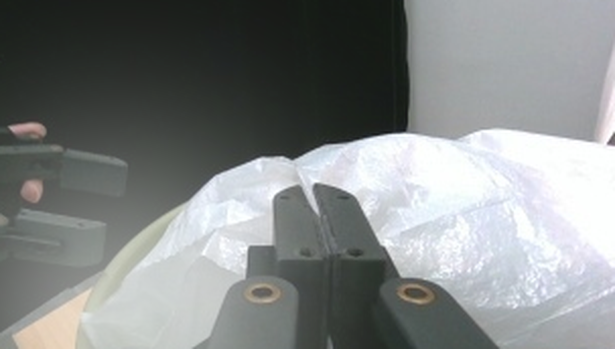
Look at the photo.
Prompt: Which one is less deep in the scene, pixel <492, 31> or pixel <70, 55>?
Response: pixel <70, 55>

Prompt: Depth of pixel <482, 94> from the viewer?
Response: 1.83 m

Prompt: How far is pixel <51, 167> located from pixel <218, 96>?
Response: 1.22 m

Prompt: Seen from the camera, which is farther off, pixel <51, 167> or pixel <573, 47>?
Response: pixel <573, 47>

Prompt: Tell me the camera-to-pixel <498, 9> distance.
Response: 1.67 m

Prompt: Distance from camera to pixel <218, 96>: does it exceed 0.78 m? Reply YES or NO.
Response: YES

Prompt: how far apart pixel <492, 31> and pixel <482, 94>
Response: 0.24 m

